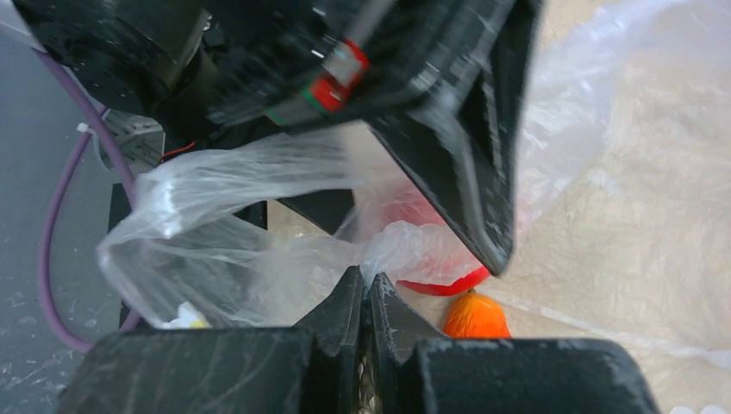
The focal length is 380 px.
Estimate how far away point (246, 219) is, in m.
0.285
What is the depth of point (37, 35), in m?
0.185
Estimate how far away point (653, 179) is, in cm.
25.9
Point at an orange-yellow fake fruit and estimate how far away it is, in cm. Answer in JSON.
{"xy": [476, 319], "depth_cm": 21.9}
